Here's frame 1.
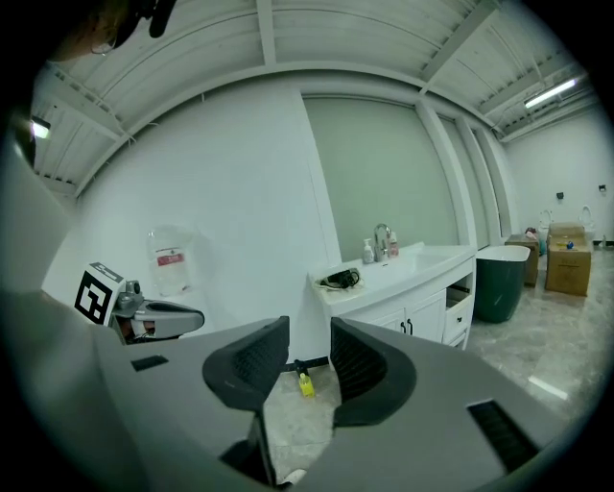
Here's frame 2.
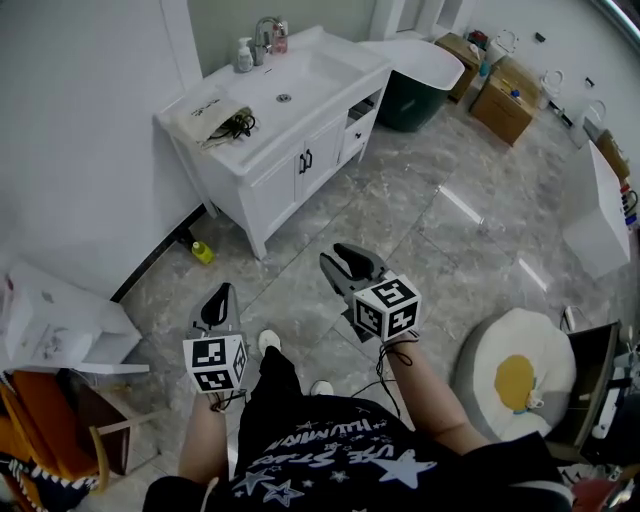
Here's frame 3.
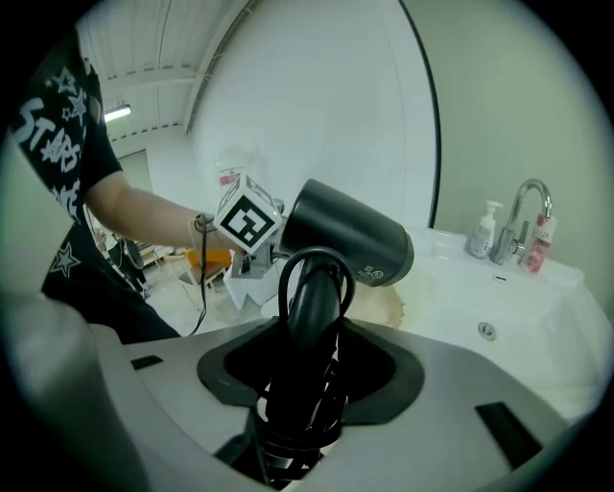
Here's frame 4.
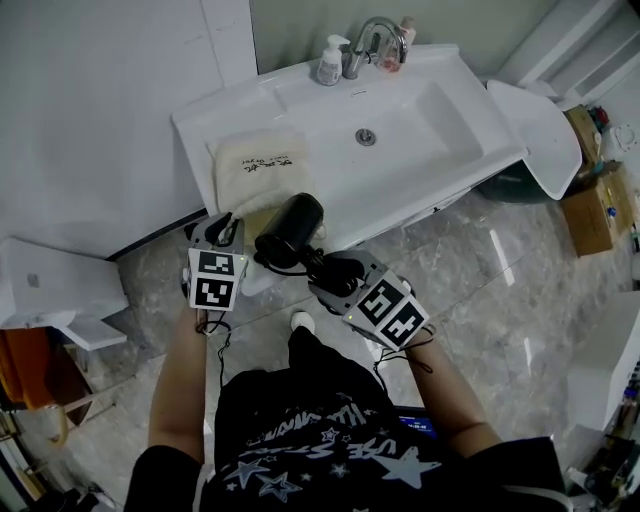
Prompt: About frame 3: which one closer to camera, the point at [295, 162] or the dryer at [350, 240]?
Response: the dryer at [350, 240]

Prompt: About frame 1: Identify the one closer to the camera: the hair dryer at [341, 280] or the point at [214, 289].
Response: the hair dryer at [341, 280]

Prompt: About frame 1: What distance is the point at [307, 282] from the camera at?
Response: about 982 millimeters

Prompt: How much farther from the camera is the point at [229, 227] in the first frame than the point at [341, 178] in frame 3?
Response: 355 millimeters

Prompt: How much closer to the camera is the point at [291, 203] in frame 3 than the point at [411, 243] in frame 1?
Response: 368 millimeters

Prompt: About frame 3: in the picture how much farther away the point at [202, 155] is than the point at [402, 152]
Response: about 1172 millimeters

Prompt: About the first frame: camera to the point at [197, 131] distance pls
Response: about 906 millimeters

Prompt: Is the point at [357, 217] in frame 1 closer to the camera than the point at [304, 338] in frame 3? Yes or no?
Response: no

